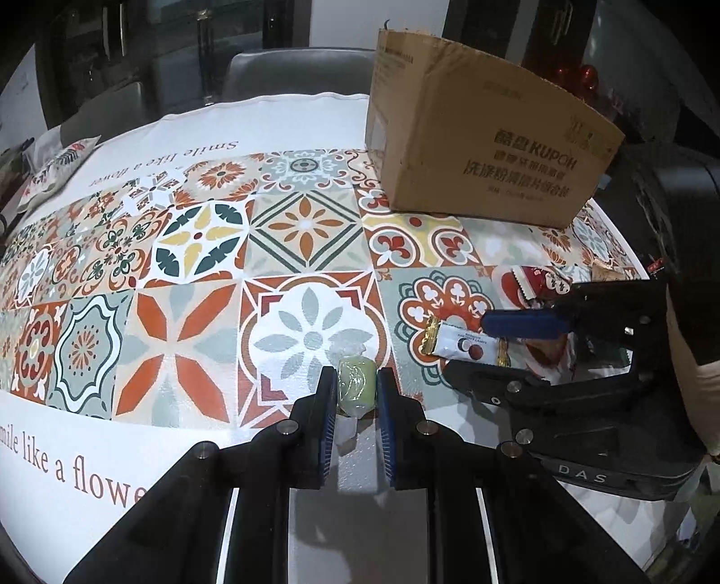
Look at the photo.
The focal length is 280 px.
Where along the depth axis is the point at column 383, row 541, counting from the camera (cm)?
approx. 9.6 cm

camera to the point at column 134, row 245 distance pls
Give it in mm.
approx. 187 mm

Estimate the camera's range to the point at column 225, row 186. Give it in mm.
approx. 242 mm

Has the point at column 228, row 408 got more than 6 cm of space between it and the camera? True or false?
true

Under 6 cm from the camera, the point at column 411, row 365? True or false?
false

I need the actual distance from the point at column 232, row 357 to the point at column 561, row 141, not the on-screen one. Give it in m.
approx. 0.301 m

